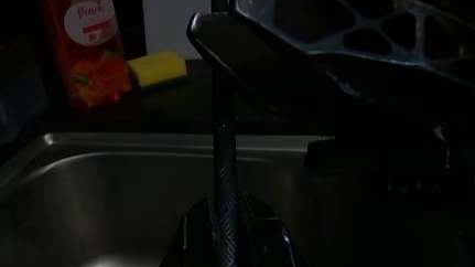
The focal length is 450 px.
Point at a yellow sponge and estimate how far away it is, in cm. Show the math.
Location: (157, 70)
Edges: (134, 75), (184, 62)
Size in the image = √((184 - 134)² + (75 - 62)²) = 52 px
Actual size ≈ 7.5 cm
Distance from the camera = focal length · actual size / size in the image = 450 · 7.5 / 52 = 64.9 cm
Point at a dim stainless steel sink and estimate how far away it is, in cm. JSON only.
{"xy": [45, 227], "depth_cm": 54.7}
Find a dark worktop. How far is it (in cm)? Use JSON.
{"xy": [100, 118], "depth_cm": 57.8}
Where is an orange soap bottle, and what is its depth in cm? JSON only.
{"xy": [83, 29], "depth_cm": 55.9}
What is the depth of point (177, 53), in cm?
71.1
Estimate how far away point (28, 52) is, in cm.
58.4
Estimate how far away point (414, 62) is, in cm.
8.6
